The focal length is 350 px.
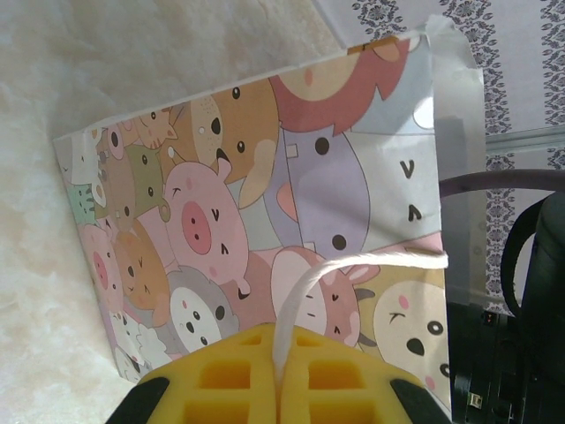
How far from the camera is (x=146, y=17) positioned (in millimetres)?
337

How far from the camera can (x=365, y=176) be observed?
0.120 metres

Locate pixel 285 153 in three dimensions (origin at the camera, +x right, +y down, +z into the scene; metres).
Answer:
(0.004, -0.024, 0.138)

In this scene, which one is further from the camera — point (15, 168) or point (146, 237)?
point (15, 168)

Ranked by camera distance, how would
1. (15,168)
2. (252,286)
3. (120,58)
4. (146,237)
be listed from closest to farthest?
(252,286)
(146,237)
(15,168)
(120,58)

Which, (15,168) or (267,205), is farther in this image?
(15,168)

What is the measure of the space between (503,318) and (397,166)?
0.111m

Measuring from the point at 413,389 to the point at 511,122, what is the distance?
941 mm

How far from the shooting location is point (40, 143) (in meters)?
0.263

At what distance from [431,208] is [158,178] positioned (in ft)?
0.470

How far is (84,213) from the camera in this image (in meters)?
0.262

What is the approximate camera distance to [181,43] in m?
0.368

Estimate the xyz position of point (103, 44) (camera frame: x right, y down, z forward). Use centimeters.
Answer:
(-15.2, -15.0, 30.2)

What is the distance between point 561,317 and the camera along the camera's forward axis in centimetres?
11.3

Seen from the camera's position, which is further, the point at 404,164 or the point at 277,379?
the point at 404,164

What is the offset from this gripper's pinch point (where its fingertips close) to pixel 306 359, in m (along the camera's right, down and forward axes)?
(0.005, -0.004, -0.022)

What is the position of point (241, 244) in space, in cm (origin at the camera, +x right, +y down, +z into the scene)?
(-1.7, 1.4, 16.6)

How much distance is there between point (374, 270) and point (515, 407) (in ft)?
0.304

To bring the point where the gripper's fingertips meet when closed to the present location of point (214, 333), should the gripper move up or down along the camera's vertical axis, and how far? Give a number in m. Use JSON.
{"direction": "down", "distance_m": 0.033}

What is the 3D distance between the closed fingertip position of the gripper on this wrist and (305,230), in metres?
0.055

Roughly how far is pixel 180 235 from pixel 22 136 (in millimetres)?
163

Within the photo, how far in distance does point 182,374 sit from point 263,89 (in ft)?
0.358

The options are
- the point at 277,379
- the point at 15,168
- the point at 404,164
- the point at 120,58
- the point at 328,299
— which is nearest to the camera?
the point at 277,379

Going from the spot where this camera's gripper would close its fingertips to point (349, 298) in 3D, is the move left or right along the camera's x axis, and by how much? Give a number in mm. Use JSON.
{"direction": "right", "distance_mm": 29}

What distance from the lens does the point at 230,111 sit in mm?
151

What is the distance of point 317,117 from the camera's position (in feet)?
0.413

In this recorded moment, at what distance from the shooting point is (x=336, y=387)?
7.3 centimetres
